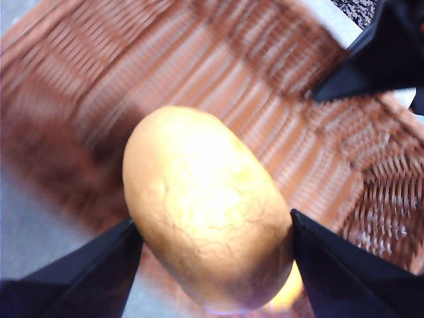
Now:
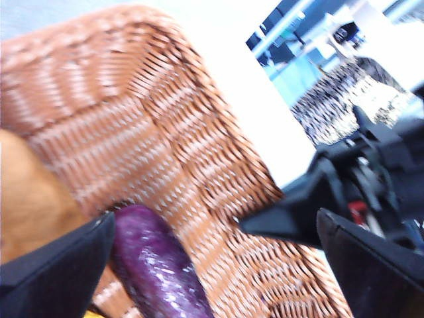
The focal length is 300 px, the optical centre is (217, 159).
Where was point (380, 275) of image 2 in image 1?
on the gripper
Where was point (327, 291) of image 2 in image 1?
on the gripper
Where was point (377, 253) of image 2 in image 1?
on the gripper
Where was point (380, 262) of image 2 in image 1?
on the gripper
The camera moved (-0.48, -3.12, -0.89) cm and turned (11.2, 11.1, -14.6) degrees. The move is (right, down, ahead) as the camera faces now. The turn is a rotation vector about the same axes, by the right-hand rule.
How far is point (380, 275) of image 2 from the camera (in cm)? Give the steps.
Same point in image 1: it moves with the camera, so can't triangulate
Estimated depth ≈ 7.8 cm
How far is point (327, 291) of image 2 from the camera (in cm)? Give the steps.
Same point in image 1: it moves with the camera, so can't triangulate
Estimated depth ≈ 5.5 cm
